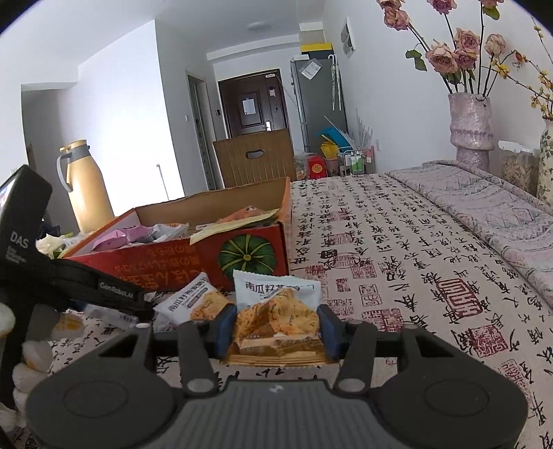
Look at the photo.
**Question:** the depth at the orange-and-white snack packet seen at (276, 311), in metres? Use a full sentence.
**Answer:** Looking through the camera, the orange-and-white snack packet seen at (276, 311) is about 0.13 metres away.

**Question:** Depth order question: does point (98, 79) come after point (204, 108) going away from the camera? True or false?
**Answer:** False

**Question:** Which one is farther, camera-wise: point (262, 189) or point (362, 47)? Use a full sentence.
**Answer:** Between point (262, 189) and point (362, 47), the more distant from the lens is point (362, 47).

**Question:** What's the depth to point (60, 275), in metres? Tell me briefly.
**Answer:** Point (60, 275) is at a depth of 0.13 metres.

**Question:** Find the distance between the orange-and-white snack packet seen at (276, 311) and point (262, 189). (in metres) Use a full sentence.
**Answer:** Measured point to point, the orange-and-white snack packet seen at (276, 311) and point (262, 189) are 0.34 metres apart.

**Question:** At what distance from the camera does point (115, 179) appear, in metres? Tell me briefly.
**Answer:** Measured from the camera, point (115, 179) is 2.74 metres away.

